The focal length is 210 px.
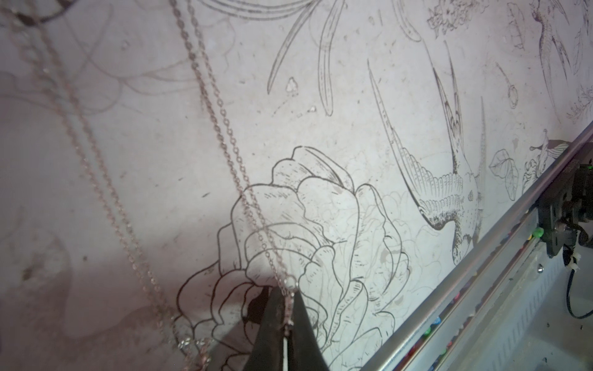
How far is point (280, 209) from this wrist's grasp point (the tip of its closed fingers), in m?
0.038

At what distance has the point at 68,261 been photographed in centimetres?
6.5

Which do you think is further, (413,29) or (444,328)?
(444,328)

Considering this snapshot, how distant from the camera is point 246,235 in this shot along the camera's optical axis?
3.55 inches

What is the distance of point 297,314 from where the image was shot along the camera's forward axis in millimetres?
78

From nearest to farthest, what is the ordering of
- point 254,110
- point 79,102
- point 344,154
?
point 79,102 → point 254,110 → point 344,154

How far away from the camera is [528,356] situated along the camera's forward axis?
231 millimetres

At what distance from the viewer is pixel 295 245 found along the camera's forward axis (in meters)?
0.101

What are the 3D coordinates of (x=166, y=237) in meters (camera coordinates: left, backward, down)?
(0.045, -0.077, 0.019)

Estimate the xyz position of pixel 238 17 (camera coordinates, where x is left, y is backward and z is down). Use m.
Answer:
(0.019, -0.084, -0.062)

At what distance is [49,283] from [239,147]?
0.237 ft

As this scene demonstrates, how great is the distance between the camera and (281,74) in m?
0.093

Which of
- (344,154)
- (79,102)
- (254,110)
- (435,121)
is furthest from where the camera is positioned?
(435,121)

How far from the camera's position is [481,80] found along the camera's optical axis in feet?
0.557

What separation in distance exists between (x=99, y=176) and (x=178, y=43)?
0.051 meters

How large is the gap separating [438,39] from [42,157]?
8.32 inches

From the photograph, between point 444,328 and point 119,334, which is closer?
point 119,334

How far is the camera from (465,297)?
0.176 meters

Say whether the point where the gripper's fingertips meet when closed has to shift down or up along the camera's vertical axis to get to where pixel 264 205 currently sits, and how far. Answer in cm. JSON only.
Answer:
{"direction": "up", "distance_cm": 4.0}

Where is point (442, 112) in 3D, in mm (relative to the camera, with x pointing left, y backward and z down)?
(-111, -148, -46)

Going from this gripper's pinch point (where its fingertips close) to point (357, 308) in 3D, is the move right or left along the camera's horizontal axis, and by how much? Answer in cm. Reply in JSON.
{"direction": "right", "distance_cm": 4.1}

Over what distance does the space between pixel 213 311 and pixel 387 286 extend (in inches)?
4.20

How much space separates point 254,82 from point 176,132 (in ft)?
0.120

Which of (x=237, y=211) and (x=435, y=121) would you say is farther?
(x=435, y=121)

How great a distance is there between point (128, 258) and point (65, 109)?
0.157ft

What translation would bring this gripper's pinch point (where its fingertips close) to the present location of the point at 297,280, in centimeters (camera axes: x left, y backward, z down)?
(-0.5, -0.7, -0.5)

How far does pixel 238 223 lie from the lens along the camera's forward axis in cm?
8.8
